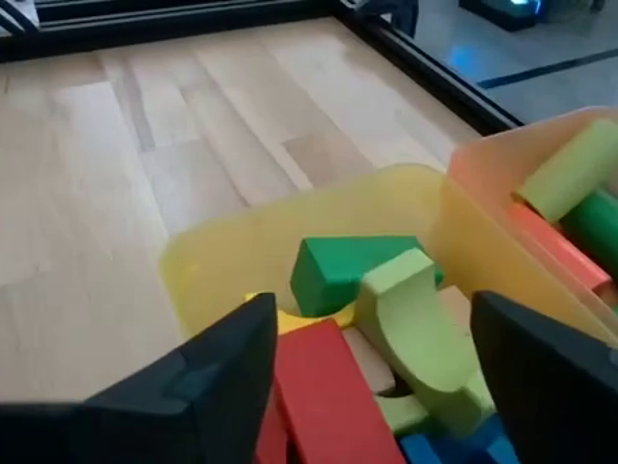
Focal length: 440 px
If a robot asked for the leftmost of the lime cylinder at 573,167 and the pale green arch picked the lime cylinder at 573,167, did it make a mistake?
yes
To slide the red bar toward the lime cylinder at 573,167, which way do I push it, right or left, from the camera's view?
right
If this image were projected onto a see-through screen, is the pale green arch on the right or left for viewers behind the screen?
left
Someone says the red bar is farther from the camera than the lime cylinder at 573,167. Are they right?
no
